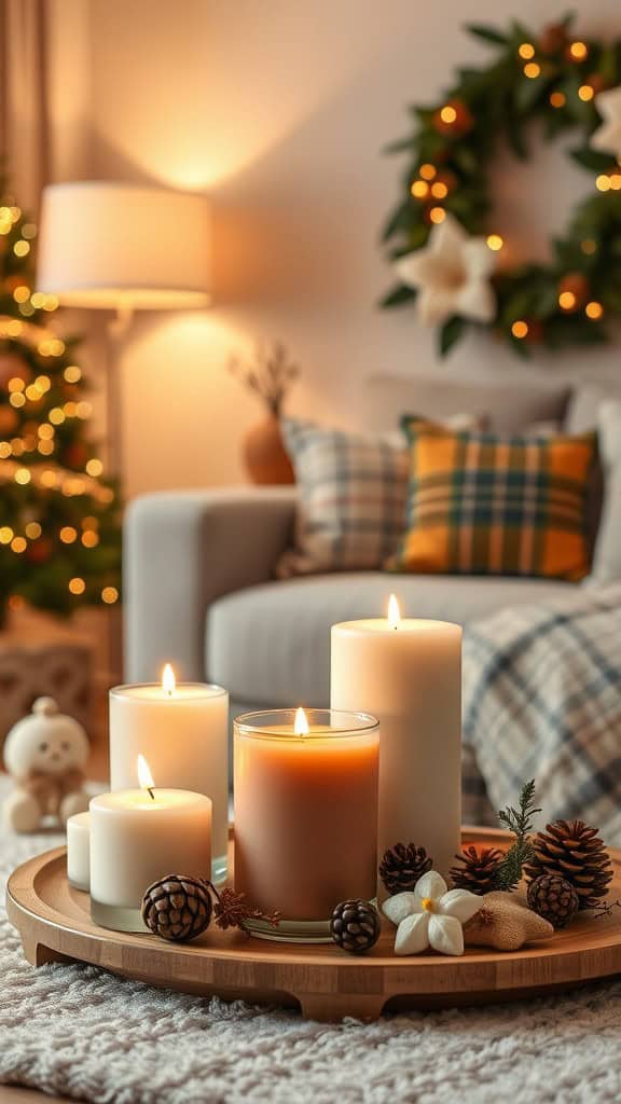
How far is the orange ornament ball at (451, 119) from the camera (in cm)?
316.7
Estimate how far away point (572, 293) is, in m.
3.010
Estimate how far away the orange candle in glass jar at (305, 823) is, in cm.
136.2
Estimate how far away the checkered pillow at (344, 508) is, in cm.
276.0
